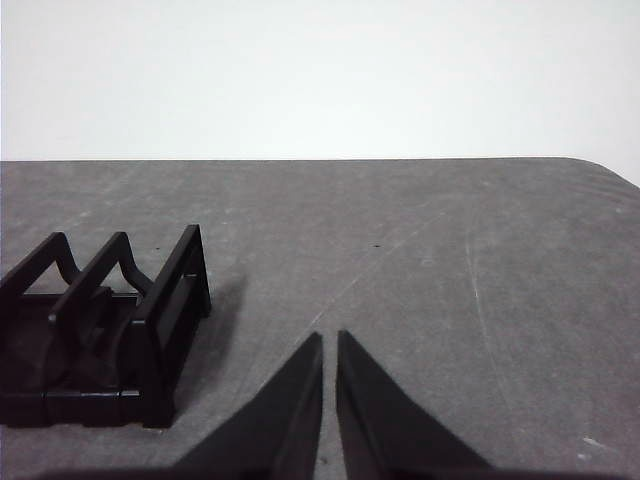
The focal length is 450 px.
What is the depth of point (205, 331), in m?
0.346
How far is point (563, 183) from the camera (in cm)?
63.9
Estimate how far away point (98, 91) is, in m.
0.678
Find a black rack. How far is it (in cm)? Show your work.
Location: (92, 355)
Opposite edges: (105, 244), (105, 425)
Size in the image = 425 - 244 = 181 px
True size ≈ 11.6 cm
Distance = focal length × true size / size in the image = 450 × 11.6 / 181 = 28.8 cm
